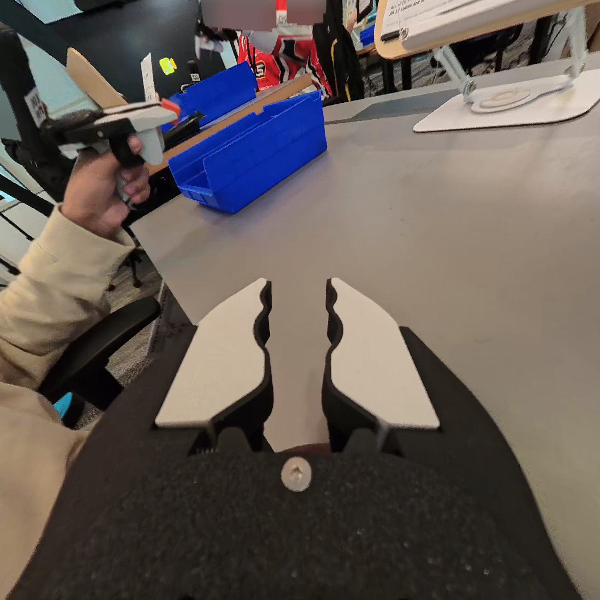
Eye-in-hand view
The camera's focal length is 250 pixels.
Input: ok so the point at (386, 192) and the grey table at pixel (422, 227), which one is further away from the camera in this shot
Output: I'd go with the point at (386, 192).
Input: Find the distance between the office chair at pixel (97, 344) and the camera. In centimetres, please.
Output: The depth is 39.3 cm.
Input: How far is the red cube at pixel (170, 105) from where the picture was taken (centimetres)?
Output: The red cube at pixel (170, 105) sits about 32.0 cm away.
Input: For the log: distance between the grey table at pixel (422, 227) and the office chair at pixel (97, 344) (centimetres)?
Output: It comes to 48.5 cm.
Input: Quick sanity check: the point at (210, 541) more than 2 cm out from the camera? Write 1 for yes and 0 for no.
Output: 1
